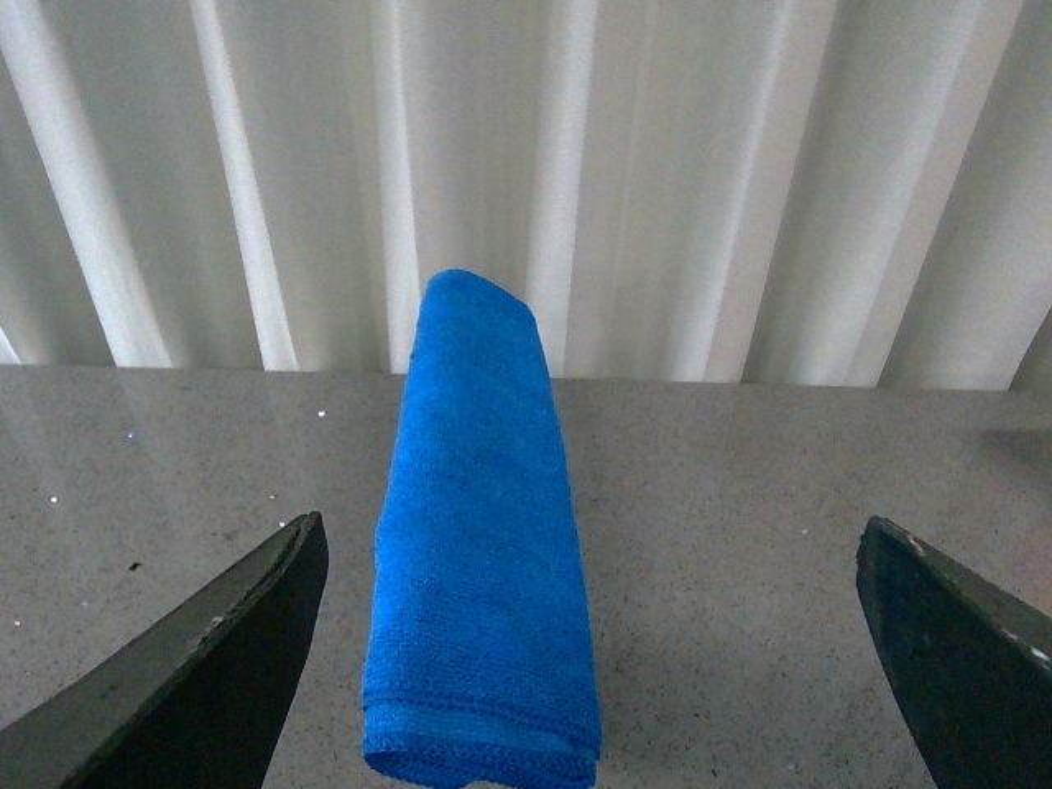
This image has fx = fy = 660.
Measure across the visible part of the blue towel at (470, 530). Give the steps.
Physical size ≈ 9.9 cm
Opposite edges: (377, 530), (576, 530)
Apparent size = 576 - 377 = 199 px
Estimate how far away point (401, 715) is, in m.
0.228
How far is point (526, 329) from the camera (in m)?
0.496
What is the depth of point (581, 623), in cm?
29.8
